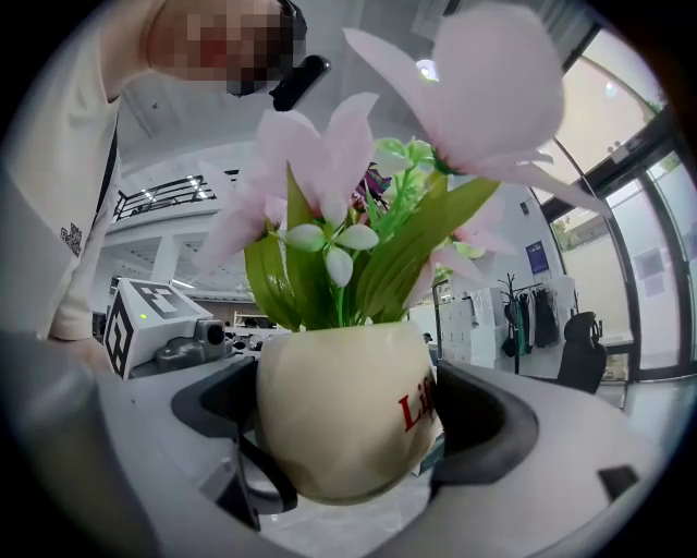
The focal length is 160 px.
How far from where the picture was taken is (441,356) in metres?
3.10

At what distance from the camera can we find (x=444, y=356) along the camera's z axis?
3007mm

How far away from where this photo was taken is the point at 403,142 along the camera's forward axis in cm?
305.3
